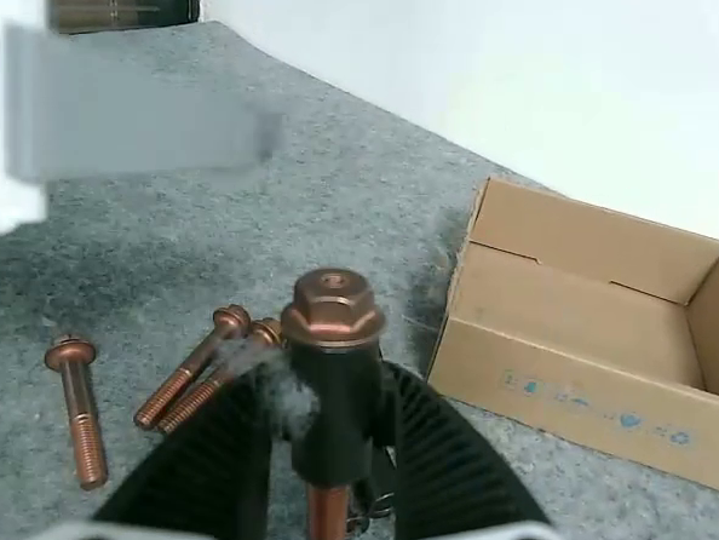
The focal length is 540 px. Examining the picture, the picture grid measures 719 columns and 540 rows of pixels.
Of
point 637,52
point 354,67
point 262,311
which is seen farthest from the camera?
point 354,67

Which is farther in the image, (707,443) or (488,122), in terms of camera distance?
(488,122)

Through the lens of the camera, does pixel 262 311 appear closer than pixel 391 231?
Yes

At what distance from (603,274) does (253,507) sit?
33.1 cm

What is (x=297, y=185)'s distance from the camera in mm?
406

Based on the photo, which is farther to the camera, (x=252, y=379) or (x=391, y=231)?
(x=391, y=231)

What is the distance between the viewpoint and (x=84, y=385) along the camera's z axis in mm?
235

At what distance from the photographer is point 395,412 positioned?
0.358 feet

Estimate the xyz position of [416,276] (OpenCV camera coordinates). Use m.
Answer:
(0.036, 0.004, 0.343)

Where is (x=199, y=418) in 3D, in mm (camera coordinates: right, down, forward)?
(-29, 27, 100)

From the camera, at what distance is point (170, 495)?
84 mm

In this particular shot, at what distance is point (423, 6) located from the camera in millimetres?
496

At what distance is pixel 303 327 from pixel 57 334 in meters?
0.206

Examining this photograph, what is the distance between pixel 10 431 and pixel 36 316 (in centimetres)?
6.8

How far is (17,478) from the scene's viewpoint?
206mm

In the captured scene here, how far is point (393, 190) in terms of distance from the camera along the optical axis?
422mm

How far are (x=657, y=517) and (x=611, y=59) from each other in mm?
326

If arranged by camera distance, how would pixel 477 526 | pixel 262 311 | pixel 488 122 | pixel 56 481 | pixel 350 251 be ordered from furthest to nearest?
1. pixel 488 122
2. pixel 350 251
3. pixel 262 311
4. pixel 56 481
5. pixel 477 526

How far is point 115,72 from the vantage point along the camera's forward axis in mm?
100

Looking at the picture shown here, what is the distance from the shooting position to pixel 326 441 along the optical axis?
0.371 ft

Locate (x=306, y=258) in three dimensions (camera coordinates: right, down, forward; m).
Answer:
(-0.033, -0.007, 0.339)

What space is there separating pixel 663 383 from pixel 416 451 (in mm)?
176

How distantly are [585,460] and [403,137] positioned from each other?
1.084ft
